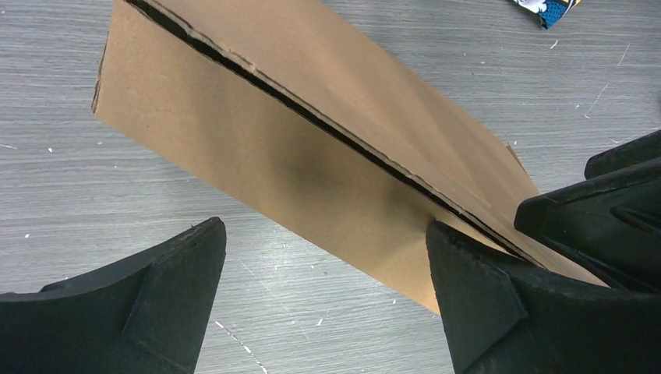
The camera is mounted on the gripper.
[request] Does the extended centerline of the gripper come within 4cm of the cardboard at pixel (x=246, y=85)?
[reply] No
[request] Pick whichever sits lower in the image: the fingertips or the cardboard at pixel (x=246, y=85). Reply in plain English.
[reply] In the image, the fingertips appear lower than the cardboard at pixel (x=246, y=85).
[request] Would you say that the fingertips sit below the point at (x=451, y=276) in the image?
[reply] No.
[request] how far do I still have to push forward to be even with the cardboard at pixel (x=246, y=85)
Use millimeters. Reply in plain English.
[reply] Looking down the gripper's axis, the fingertips are behind the cardboard at pixel (x=246, y=85) by 8mm.
